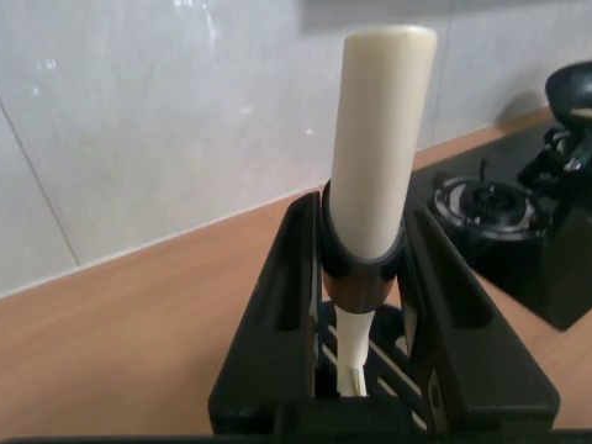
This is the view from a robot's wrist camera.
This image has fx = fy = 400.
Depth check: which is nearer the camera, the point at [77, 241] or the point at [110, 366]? point at [110, 366]
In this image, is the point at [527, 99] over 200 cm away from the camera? no
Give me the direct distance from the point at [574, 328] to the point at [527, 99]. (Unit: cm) 83.9
